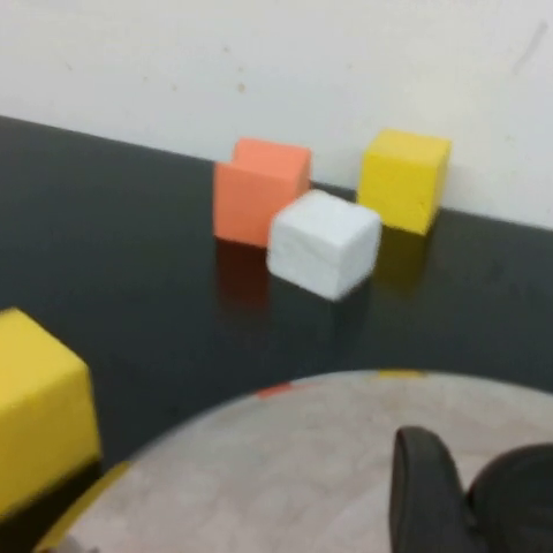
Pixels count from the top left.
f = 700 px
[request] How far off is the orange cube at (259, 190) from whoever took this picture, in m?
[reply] Around 0.308 m.
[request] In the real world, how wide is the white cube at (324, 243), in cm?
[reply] roughly 4.9 cm
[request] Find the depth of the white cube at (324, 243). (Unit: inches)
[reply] Maybe 11.1 in.
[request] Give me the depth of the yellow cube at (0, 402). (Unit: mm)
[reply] Around 175 mm.
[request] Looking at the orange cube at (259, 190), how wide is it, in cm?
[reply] Best guess: 3.7 cm.
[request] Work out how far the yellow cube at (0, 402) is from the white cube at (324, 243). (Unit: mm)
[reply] It comes to 146 mm.
